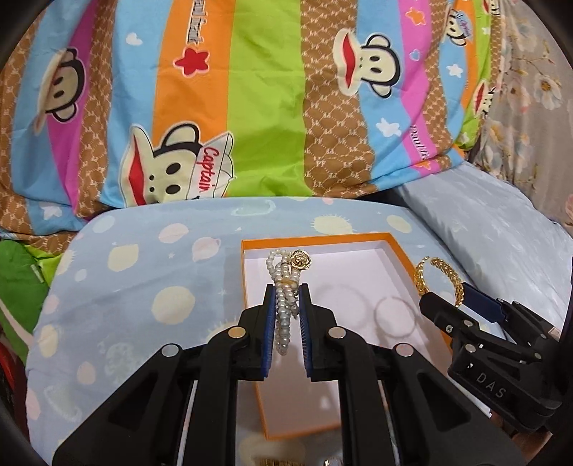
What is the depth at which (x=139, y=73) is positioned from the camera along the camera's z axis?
0.790ft

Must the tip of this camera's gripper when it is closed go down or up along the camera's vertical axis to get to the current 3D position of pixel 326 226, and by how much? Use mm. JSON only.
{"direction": "up", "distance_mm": 45}

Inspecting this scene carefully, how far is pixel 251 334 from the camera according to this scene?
0.245 ft

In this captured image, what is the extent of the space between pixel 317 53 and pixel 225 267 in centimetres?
45.5

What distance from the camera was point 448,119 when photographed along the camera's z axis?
0.495 m

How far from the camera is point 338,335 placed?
7.2cm

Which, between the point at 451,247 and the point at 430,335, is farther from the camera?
the point at 451,247

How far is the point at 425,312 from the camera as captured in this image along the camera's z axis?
0.131m

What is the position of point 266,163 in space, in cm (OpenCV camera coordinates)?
(-3.6, -12.5, 38.6)

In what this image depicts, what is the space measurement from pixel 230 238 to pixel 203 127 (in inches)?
8.07

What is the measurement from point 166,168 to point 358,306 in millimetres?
357

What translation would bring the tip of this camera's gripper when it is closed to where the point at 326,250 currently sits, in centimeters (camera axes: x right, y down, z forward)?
(5.3, -1.2, 15.7)

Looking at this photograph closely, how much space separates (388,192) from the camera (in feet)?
1.465

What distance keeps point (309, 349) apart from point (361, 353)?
19mm

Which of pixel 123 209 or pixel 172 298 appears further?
pixel 123 209

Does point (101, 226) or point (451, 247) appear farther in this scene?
point (451, 247)

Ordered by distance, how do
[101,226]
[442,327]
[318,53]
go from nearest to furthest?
[442,327] → [101,226] → [318,53]

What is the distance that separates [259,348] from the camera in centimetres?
6.9

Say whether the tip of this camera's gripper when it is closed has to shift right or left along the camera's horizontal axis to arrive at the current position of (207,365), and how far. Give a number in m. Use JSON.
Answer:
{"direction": "left", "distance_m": 0.024}

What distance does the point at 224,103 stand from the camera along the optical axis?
1.086ft

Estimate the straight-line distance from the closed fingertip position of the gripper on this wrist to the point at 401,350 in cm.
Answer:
8.2

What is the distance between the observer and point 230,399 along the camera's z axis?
4.4cm

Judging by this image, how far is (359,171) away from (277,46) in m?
0.310

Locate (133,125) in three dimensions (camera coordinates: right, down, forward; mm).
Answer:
(-256, -180, 271)

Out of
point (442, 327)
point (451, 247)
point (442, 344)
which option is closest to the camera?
point (442, 327)

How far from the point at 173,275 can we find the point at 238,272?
0.259 ft

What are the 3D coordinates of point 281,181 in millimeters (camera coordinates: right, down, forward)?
(-9, -87, 373)
